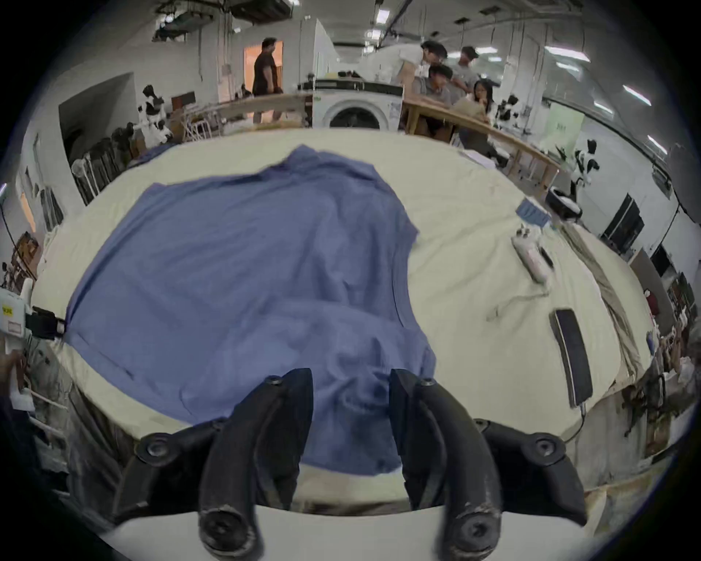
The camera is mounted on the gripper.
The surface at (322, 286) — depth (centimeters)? 22.0 cm.
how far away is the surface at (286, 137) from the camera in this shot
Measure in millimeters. 645 mm.
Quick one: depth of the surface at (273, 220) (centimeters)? 28.6 cm.
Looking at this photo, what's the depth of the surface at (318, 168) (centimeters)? 36.0 cm.
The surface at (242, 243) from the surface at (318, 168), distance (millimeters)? 212 mm.
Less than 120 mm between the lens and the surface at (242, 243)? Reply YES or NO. NO.
